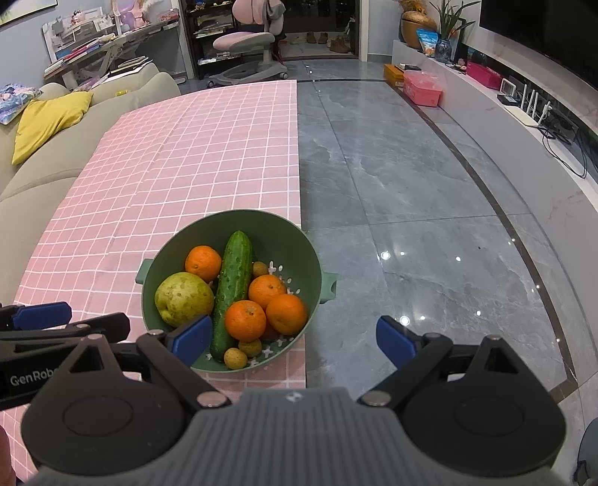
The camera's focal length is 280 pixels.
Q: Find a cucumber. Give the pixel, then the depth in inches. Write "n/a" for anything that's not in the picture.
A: (233, 284), 12.4 inches
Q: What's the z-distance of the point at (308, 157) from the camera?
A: 48.6 inches.
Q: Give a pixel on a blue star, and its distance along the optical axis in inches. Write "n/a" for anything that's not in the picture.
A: n/a
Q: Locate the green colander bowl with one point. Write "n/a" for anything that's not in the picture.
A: (284, 239)
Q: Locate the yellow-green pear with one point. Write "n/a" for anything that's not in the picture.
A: (183, 297)
